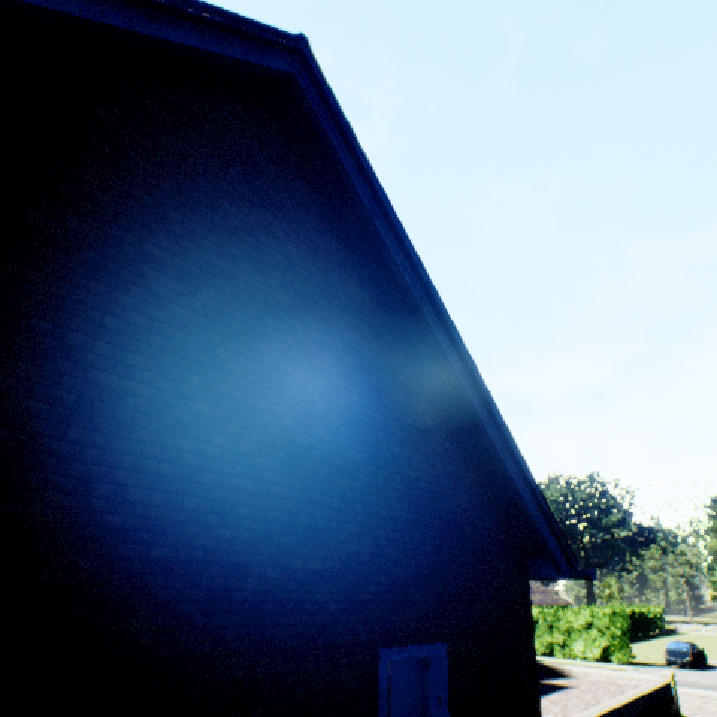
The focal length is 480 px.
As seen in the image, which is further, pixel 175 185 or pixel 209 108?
pixel 209 108

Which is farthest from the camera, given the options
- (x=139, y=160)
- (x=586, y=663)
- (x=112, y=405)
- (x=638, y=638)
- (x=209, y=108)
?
(x=638, y=638)

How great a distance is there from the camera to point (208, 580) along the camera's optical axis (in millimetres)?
3170

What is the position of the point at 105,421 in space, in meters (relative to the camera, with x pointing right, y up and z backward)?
(-1.54, -0.40, -3.01)

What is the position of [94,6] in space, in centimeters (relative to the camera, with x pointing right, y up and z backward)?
(-164, 220, -320)

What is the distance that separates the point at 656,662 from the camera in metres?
33.4

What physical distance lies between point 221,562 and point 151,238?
2.36 meters

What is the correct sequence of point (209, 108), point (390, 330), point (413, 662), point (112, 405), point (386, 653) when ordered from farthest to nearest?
point (413, 662), point (390, 330), point (209, 108), point (386, 653), point (112, 405)

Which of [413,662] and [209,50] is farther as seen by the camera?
[413,662]

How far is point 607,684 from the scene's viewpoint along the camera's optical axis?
16.1 m

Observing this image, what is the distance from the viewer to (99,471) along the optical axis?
114 inches

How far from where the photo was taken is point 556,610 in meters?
35.8

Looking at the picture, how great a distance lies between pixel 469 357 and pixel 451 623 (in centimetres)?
288

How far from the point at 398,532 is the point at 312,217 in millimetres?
3325

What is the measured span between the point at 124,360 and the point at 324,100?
3.23m

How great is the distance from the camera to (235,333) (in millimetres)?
3914

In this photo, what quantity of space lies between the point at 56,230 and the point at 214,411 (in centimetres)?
151

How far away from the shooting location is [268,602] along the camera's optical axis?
135 inches

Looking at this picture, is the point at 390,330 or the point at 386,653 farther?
the point at 390,330

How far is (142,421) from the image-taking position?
3172mm

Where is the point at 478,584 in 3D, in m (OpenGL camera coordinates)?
(1.41, -2.66, -5.42)

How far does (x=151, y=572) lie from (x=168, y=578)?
0.11 metres

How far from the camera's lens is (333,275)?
199 inches
